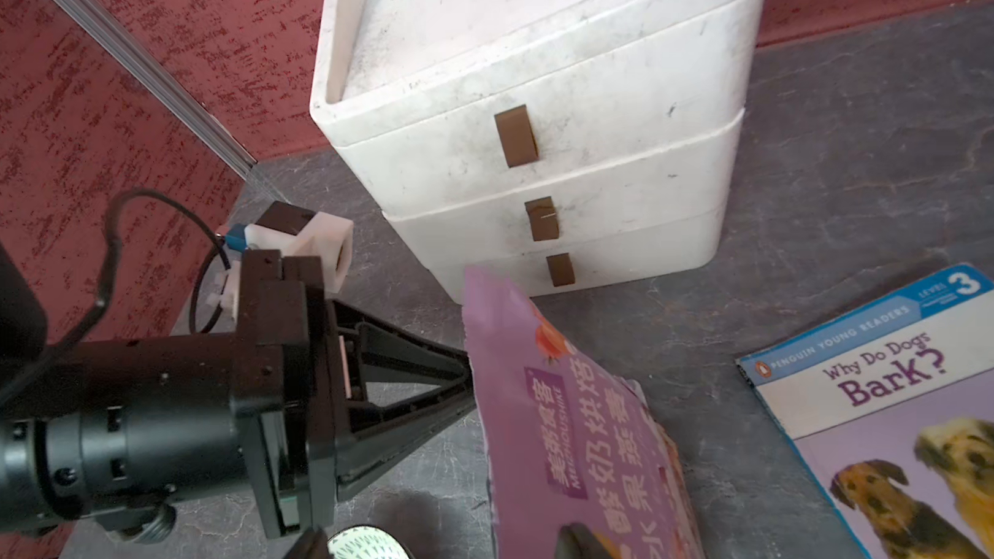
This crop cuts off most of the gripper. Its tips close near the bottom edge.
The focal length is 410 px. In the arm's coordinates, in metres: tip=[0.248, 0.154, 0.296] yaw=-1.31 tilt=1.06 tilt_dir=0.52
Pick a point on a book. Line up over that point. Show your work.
Book: at (907, 464)
Spot straight below the gripper: (494, 557)
Error right in the image ≈ 0.202 m
Error up in the image ≈ 0.055 m
Image right, in the arm's axes = (cos(yaw), sin(yaw)) = (cos(-1.31), sin(-1.31)) = (0.258, -0.966)
Image up, in the arm's axes = (-sin(yaw), cos(yaw)) = (0.966, 0.258)
Move = error right × image right + error up × image up = 0.202 × (0.258, -0.966) + 0.055 × (0.966, 0.258) = (0.105, -0.181) m
New position = tip + move = (0.248, 0.154) + (0.105, -0.181) = (0.353, -0.027) m
Distance to move = √(0.105² + (-0.181)²) = 0.209 m
Lined up already (within 0.02 m)? 0.209 ≥ 0.02, so no
